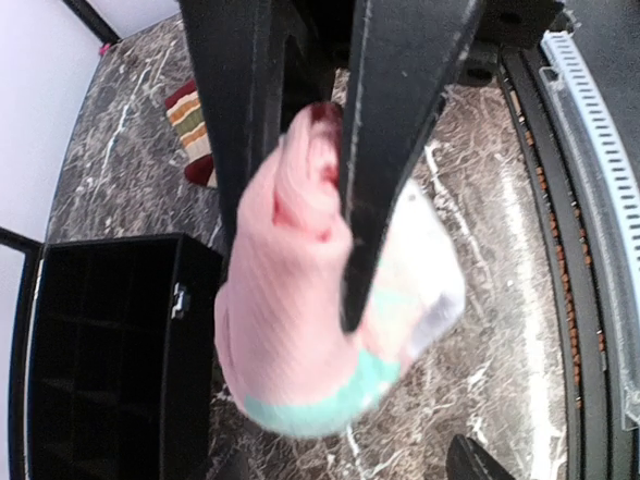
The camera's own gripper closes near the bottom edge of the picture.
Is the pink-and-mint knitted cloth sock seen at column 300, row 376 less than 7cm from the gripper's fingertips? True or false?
true
